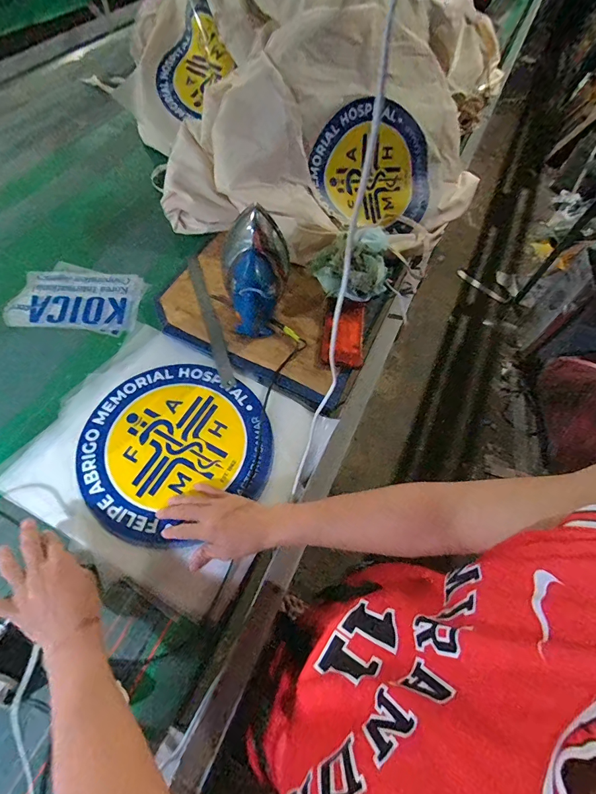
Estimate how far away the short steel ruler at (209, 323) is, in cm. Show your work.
Edges: (193, 257), (230, 389)
Real size ≈ 26.0 cm
Size in the image = √((230 − 193)² + (389 − 257)²) = 137 px
Focal length ≈ 390 px
Depth = focal length × real size / size in the image = 390 × 26.0 / 137 = 74.0 cm
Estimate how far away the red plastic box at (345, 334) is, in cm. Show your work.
Edges: (346, 302), (343, 368)
Real size ≈ 12.7 cm
Size in the image = √((346 − 343)² + (368 − 302)²) = 66 px
Depth = focal length × real size / size in the image = 390 × 12.7 / 66 = 75.0 cm
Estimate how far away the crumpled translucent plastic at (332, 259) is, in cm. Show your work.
Edges: (308, 267), (386, 267)
Real size ≈ 15.7 cm
Size in the image = 386 − 308 = 78 px
Depth = focal length × real size / size in the image = 390 × 15.7 / 78 = 78.5 cm
